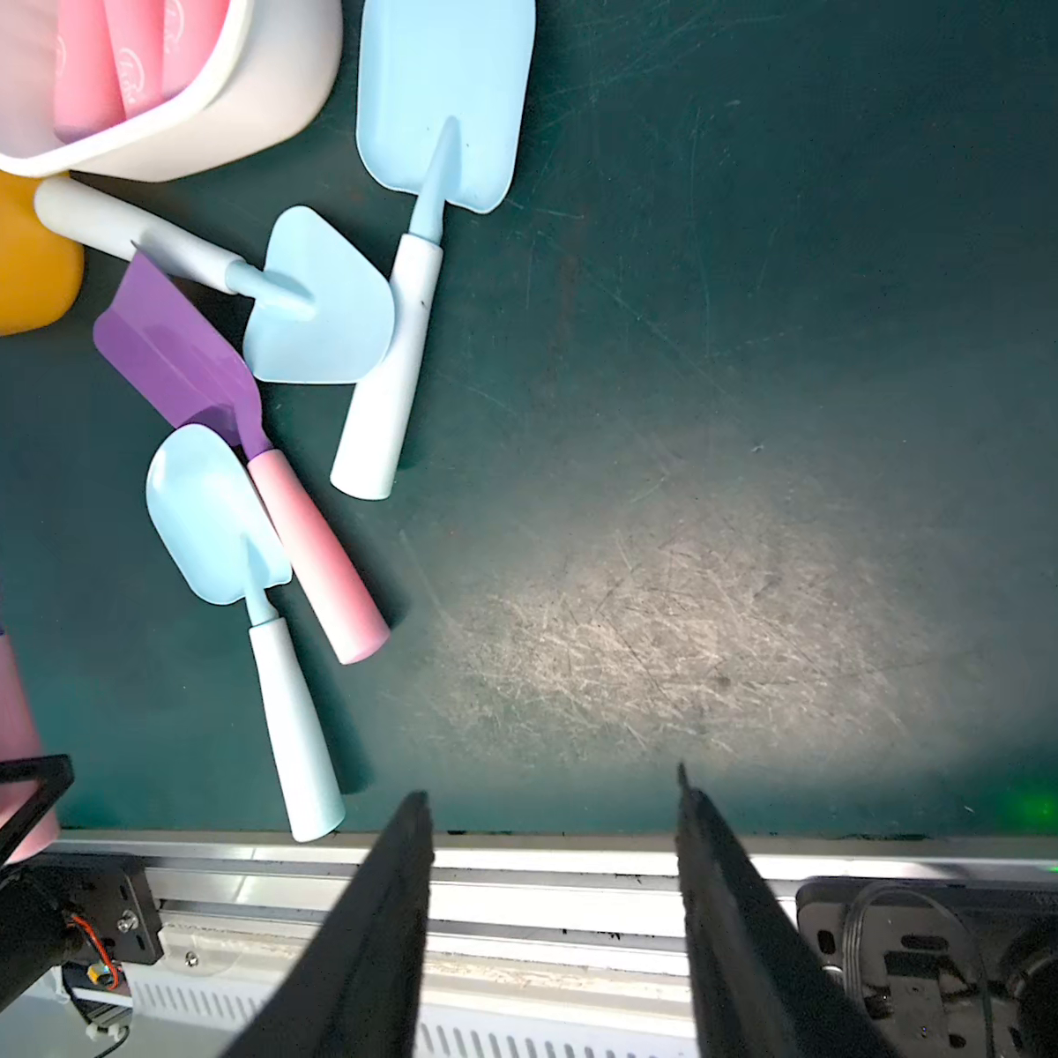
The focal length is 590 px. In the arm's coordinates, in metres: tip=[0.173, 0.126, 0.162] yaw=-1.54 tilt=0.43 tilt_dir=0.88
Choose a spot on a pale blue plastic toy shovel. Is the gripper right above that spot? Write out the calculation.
Pale blue plastic toy shovel: pixel (203, 501)
Where the gripper would land: (670, 568)
Offset right in the picture ≈ -0.234 m
Offset up in the picture ≈ 0.013 m
Picture right, in the arm's axes = (cos(yaw), sin(yaw)) = (cos(-1.54), sin(-1.54)) = (0.031, -1.000)
Picture up, in the arm's axes = (-sin(yaw), cos(yaw)) = (1.000, 0.031)
Move = offset right × picture right + offset up × picture up = -0.234 × (0.031, -1.000) + 0.013 × (1.000, 0.031) = (0.006, 0.234) m
Goal = tip + move = (0.173, 0.126) + (0.006, 0.234) = (0.179, 0.360) m
Distance to move = √(0.006² + 0.234²) = 0.234 m
Lined up (within 0.02 m)? 0.234 ≥ 0.02, so no
